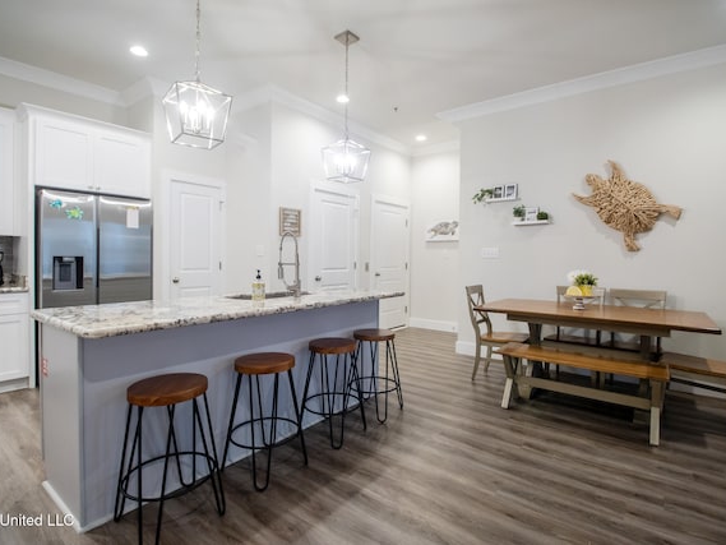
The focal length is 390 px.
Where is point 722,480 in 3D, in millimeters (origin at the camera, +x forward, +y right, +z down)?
(2212, 2056, 1188)

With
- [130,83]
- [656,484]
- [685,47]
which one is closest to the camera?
[656,484]

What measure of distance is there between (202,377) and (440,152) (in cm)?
552

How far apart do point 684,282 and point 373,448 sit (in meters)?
3.30

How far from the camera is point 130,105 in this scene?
182 inches

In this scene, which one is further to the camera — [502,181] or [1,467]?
[502,181]

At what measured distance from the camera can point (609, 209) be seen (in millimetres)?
3952

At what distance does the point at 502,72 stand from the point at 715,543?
3.94 m

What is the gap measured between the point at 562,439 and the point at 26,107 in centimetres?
523

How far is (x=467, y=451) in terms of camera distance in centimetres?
255

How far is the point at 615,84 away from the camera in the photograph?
12.9 ft

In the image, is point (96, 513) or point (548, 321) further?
point (548, 321)

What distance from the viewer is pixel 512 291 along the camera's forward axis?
181 inches

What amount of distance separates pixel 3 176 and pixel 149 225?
1.27 m

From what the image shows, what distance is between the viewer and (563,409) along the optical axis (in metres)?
3.24

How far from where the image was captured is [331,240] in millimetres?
5247

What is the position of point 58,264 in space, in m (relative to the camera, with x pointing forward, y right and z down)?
(3.71, -2.83, -0.07)

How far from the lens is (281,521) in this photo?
188 centimetres

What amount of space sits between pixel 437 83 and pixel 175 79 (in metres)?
2.83

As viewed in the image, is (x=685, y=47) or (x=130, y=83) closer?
(x=685, y=47)

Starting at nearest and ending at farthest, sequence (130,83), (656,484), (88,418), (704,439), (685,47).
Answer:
(88,418)
(656,484)
(704,439)
(685,47)
(130,83)

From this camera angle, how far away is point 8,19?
3.18 m

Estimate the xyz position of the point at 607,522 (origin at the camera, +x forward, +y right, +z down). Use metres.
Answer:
(1.86, 1.17, 1.20)
